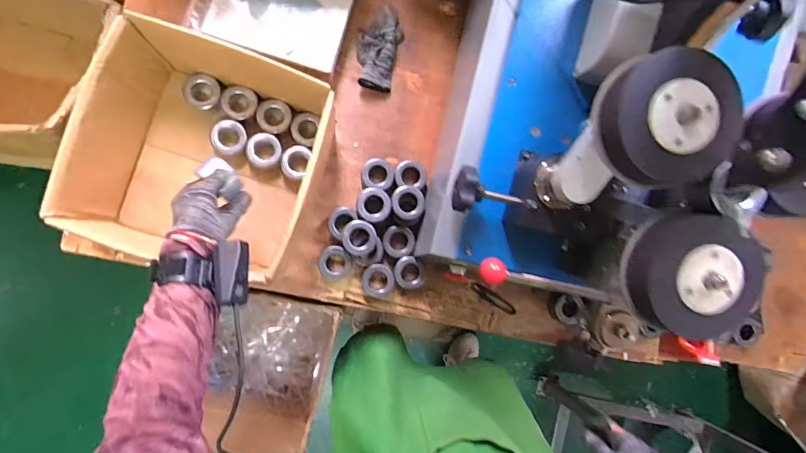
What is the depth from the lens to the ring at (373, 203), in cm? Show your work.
Edge pixels: (373, 187), (373, 223)
Physical span across the view ≈ 6.5 cm
Apparent span = 223 - 187 = 36 px
Focal length ≈ 410 px
Distance from the camera = focal length * physical span / apparent span = 410 * 6.5 / 36 = 74.0 cm
